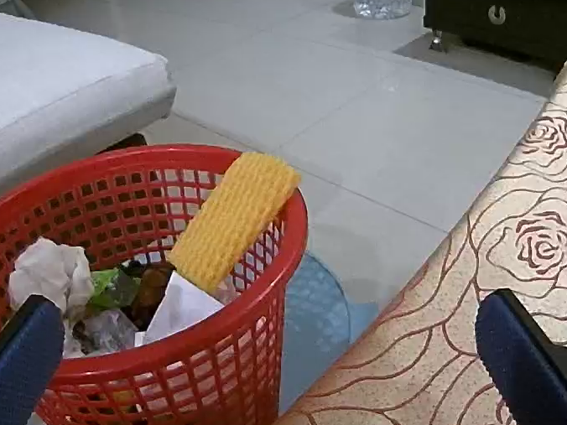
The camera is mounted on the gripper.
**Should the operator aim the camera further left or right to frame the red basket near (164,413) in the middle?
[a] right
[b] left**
[b] left

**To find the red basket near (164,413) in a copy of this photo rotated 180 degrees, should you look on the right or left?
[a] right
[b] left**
[a] right

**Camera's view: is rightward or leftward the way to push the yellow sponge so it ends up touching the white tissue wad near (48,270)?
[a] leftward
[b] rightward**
[a] leftward

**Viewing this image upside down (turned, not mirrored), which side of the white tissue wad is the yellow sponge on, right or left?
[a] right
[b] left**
[b] left

